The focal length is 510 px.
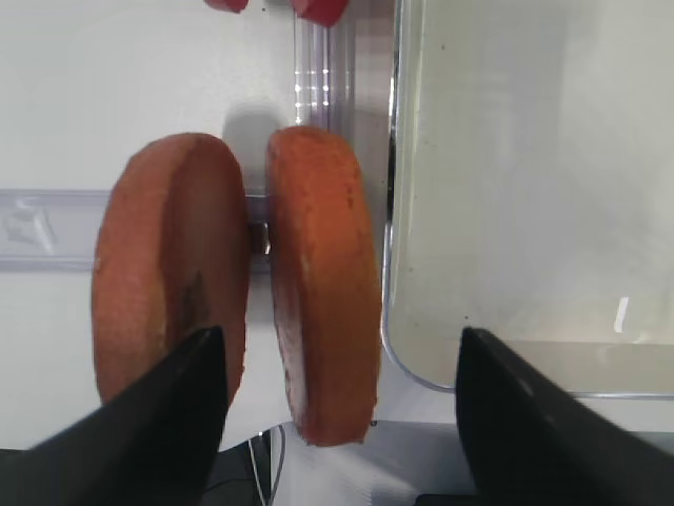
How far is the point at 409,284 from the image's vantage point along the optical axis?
0.215 metres

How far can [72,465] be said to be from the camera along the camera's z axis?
0.066 m

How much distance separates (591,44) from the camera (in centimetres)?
18.2

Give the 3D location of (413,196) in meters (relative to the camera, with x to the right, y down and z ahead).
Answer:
(0.030, -0.013, 0.203)

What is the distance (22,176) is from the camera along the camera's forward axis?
206mm

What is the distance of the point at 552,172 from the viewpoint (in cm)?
19.7

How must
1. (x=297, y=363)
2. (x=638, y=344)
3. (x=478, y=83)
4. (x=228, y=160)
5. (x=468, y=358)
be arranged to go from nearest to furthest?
(x=468, y=358) < (x=297, y=363) < (x=228, y=160) < (x=478, y=83) < (x=638, y=344)

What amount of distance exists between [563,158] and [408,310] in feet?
0.280

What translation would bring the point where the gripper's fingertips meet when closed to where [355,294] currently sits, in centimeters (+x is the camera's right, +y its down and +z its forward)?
(0.3, -1.4, -0.8)

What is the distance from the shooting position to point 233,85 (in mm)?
192

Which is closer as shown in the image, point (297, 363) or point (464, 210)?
point (297, 363)

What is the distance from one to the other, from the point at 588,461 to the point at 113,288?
0.095m

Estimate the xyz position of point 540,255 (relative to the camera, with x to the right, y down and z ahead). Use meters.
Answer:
(0.081, 0.010, 0.208)

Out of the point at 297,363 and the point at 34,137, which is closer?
the point at 297,363

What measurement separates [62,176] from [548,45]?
0.189m

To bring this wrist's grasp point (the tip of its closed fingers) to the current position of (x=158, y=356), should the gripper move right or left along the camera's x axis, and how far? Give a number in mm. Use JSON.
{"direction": "left", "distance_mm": 41}

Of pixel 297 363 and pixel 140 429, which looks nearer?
pixel 140 429

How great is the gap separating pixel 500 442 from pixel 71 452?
0.069m

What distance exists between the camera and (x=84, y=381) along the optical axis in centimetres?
23.4

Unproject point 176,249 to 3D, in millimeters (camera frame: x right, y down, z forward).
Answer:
(-38, 5, 121)

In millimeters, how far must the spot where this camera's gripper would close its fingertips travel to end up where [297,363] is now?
16

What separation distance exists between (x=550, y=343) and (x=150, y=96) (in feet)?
0.621

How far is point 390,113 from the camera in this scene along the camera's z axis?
19.1 centimetres

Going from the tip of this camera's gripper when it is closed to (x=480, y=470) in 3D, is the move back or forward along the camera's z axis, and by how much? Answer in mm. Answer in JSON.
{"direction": "back", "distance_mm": 18}

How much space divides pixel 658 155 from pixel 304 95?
0.133 m

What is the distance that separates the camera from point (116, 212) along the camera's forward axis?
11.8 cm

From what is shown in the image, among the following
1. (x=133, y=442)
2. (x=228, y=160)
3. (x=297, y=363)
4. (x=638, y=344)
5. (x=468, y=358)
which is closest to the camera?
(x=133, y=442)
